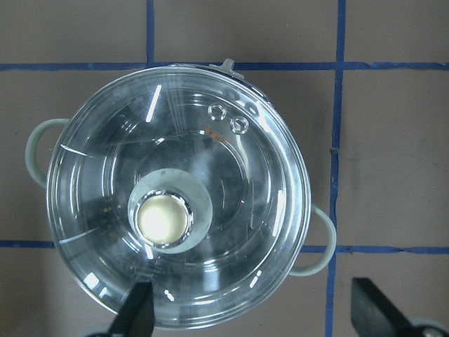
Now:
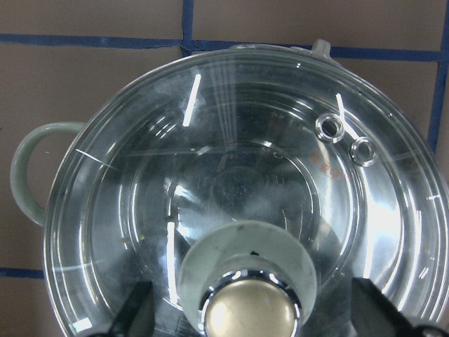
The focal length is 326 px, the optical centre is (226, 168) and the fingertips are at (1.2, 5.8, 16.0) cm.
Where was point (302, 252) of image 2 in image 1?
[201, 187]
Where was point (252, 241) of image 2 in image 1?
[170, 179]
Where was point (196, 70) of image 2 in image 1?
[140, 82]
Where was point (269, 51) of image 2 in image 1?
[183, 69]
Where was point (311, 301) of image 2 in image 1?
[210, 218]
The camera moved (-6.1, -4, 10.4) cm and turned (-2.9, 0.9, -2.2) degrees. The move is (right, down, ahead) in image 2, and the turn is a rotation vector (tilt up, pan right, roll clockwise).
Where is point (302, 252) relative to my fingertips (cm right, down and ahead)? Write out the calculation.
Match in image 1: (201, 187)
Lens distortion: small
Corrected for the turn = (201, 187) rotated by (2.9, -0.9, 2.2) degrees = (195, 169)
Shift in x = 195 - 302 = -107 px
Pixels from centre = 195 - 226 = -31 px
Depth = (focal length * move right - pixels from centre * move ahead) / shift = (326 * (-6.1) - (-31) * 10.4) / (-107) = (-1988.6 - (-322.4)) / (-107) = -1666.2 / (-107) = 15.6 cm
Right of the camera = (x - centre x) * depth / focal length = (302 - 226) * 15.6 / 326 = 3.6 cm
Down from the camera = (y - centre y) * depth / focal length = (252 - 168) * 15.6 / 326 = 4.0 cm
Offset = (right, down, depth) - fingertips = (3.6, 4.0, 15.6) - (1.2, 5.8, 16.0) = (2.4, -1.8, -0.4) cm
Would closing now pinch that exact spot? maybe
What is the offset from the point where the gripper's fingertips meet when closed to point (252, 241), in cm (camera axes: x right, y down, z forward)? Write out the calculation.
Match in image 1: (170, 179)
Lens distortion: small
Corrected for the turn = (170, 179) rotated by (2.9, -0.9, 2.2) degrees = (165, 160)
Shift in x = 165 - 252 = -87 px
Pixels from centre = 165 - 226 = -61 px
Depth = (focal length * move right - pixels from centre * move ahead) / shift = (326 * (-6.1) - (-61) * 10.4) / (-87) = (-1988.6 - (-634.4)) / (-87) = -1354.2 / (-87) = 15.6 cm
Right of the camera = (x - centre x) * depth / focal length = (252 - 226) * 15.6 / 326 = 1.2 cm
Down from the camera = (y - centre y) * depth / focal length = (241 - 168) * 15.6 / 326 = 3.5 cm
Offset = (right, down, depth) - fingertips = (1.2, 3.5, 15.6) - (1.2, 5.8, 16.0) = (0.0, -2.3, -0.4) cm
Would closing now pinch that exact spot? no
